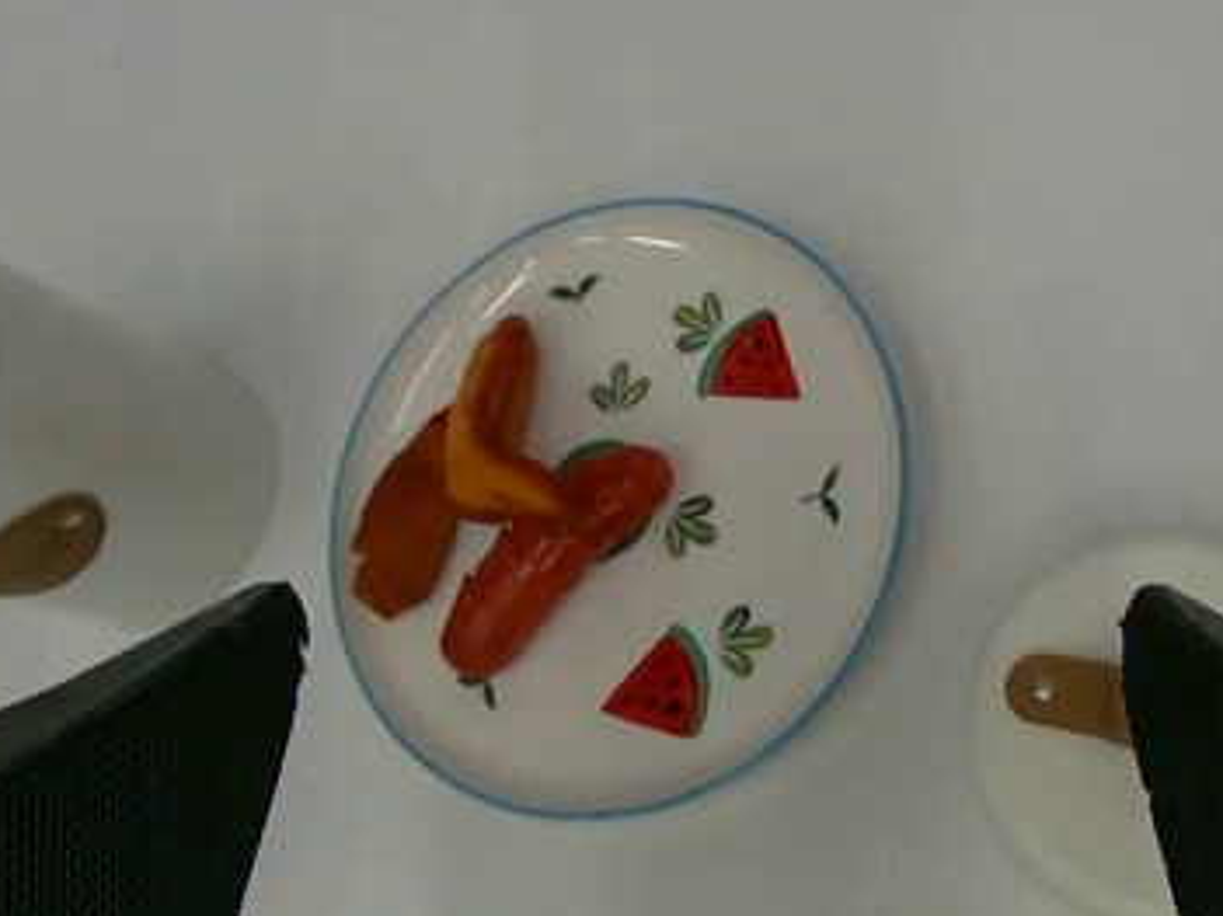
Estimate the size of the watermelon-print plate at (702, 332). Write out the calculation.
Physical size ~ 20.6 cm
Opposite edges: (620, 203), (620, 813)
Size in pixels = 813 - 203 = 610 px
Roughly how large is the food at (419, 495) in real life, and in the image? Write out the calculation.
Physical size ~ 6.9 cm
Opposite edges: (377, 610), (448, 421)
Size in pixels = sqrt((448 - 377)**2 + (610 - 421)**2) = 202 px
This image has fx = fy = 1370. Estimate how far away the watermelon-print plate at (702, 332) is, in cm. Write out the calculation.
Depth = focal length * physical size / size in pixels = 1370 * 20.6 / 610 = 46.3 cm
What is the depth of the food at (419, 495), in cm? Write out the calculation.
Depth = focal length * physical size / size in pixels = 1370 * 6.9 / 202 = 46.8 cm
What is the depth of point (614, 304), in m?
0.47
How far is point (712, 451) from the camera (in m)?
0.44
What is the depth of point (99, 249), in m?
0.59
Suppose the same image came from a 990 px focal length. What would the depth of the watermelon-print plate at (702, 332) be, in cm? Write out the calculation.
Depth = focal length * physical size / size in pixels = 990 * 20.6 / 610 = 33.4 cm
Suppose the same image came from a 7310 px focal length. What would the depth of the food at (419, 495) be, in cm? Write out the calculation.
Depth = focal length * physical size / size in pixels = 7310 * 6.9 / 202 = 249.7 cm
